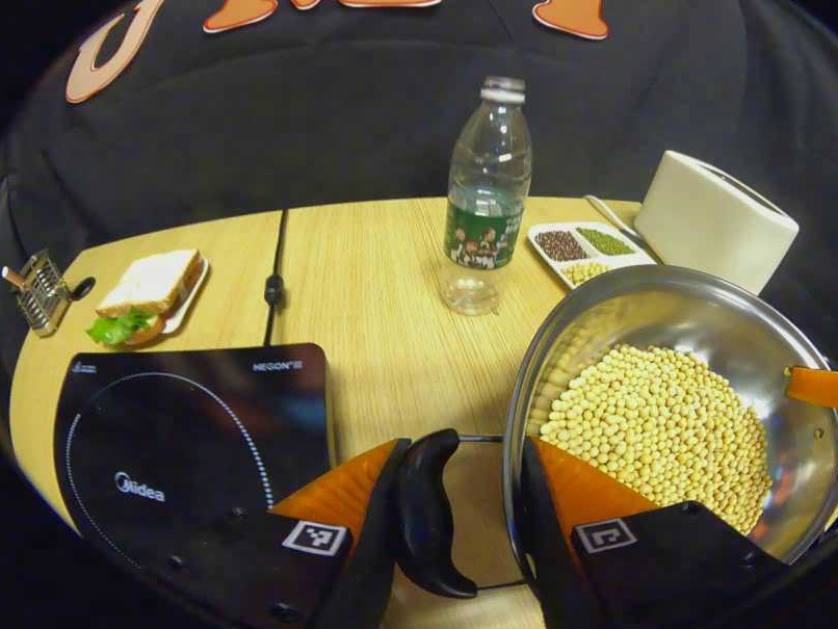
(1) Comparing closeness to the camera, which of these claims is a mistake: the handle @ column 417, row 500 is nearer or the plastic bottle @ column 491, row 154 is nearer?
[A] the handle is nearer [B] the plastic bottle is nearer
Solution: [B]
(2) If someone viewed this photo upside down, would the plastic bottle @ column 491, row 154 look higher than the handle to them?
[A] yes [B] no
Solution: [B]
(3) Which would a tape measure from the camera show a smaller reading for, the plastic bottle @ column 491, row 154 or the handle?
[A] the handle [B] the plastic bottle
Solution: [A]
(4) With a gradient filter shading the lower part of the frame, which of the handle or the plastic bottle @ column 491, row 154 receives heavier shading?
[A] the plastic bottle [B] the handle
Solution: [B]
